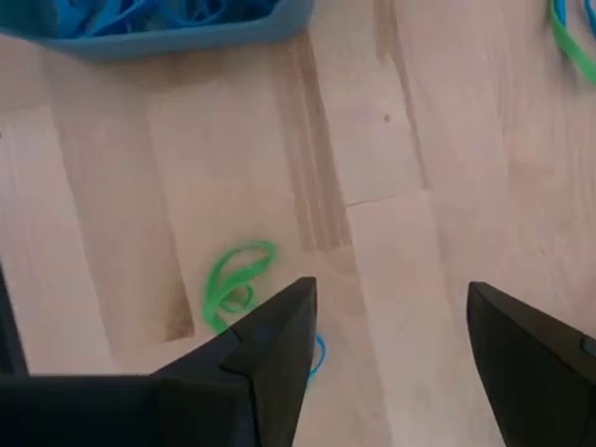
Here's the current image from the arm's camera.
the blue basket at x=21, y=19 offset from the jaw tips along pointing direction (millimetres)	107
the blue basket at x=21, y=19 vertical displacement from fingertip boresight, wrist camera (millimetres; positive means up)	80
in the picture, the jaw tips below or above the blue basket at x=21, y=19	below
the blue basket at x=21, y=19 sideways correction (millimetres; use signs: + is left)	164
